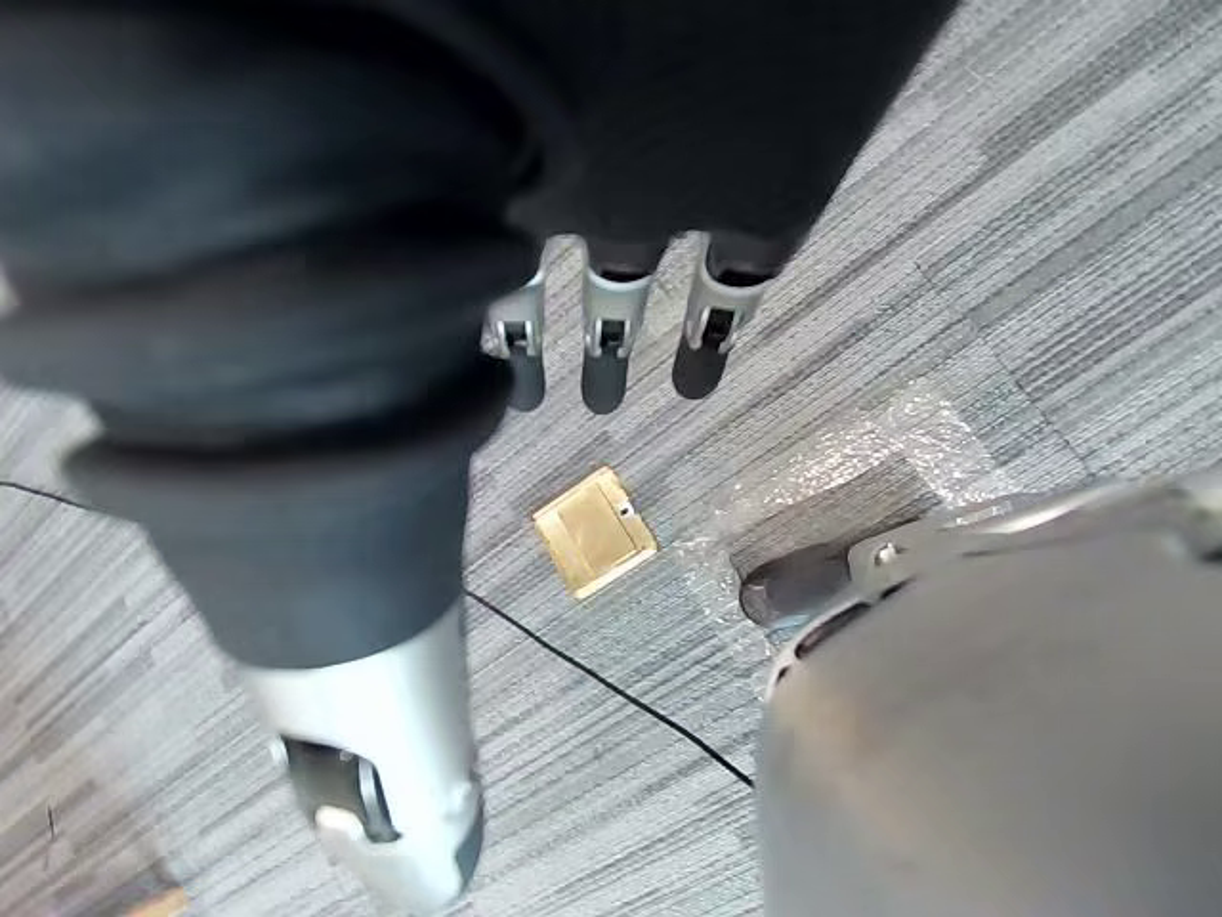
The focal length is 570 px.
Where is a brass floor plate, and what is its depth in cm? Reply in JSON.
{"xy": [596, 532], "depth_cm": 64.9}
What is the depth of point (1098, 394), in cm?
51.6
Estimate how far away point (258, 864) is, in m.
0.775
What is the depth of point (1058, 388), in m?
0.526
